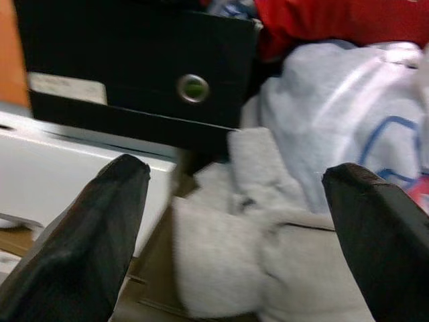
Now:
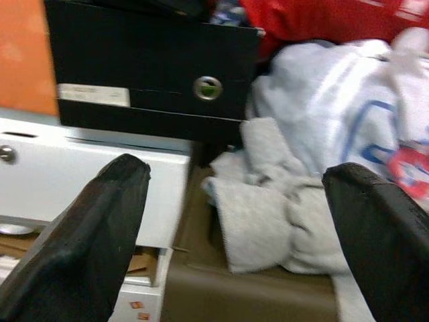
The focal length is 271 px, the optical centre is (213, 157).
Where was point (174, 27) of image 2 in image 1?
[154, 15]
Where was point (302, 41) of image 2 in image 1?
[319, 40]
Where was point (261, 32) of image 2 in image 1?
[259, 25]
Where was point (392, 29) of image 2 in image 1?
[427, 30]
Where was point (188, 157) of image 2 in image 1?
[173, 164]
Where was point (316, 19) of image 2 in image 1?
[336, 15]
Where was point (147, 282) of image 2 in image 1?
hidden
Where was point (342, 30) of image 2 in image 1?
[365, 29]
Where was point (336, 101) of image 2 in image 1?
[347, 113]
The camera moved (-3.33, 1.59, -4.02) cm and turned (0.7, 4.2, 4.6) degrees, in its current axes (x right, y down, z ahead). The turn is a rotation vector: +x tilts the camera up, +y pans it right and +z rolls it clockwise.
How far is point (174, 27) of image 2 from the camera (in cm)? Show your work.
Same point in image 1: (154, 15)
Lens distortion: small
With the camera's turn undone = (154, 15) rotated by (-0.7, -4.2, -4.6) degrees = (122, 22)
Parallax in x = 122 - 174 = -52 px
Pixels from centre = 122 - 213 = -91 px
Depth = (focal length * move right - pixels from centre * move ahead) / parallax = (271 * (-3.33) - (-91) * (-4.02)) / (-52) = (-902.43 - 365.82) / (-52) = -1268.25 / (-52) = 24.4 cm
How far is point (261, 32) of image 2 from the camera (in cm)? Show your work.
Same point in image 1: (259, 25)
Lens distortion: small
With the camera's turn undone = (259, 25) rotated by (-0.7, -4.2, -4.6) degrees = (228, 28)
Parallax in x = 228 - 261 = -33 px
Pixels from centre = 228 - 213 = 15 px
Depth = (focal length * move right - pixels from centre * move ahead) / parallax = (271 * (-3.33) - 15 * (-4.02)) / (-33) = (-902.43 - (-60.3)) / (-33) = -842.13 / (-33) = 25.5 cm
